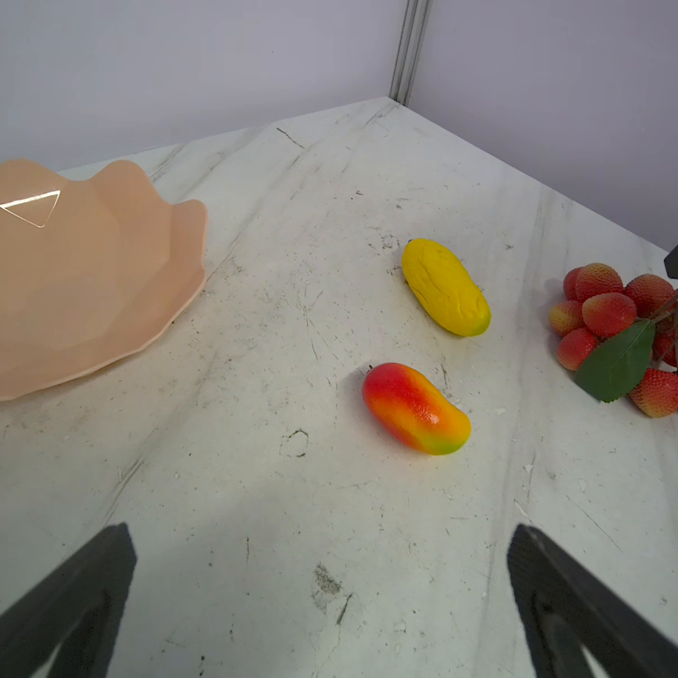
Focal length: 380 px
To place a cup beside the leaf on the side away from the mango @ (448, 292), should it go left or right of the leaf in the image? Format: JSON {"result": "right"}
If the mango stays put and the leaf is nudged sideways toward it, is the leaf nudged left or right? Format: JSON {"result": "left"}
Which half of the photo could be discarded by mistake without losing the fruit bowl @ (18, 288), right or left? Format: JSON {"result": "right"}
If a hand at the photo's centre reaches for the fruit bowl @ (18, 288), does it go left or right? Format: JSON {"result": "left"}
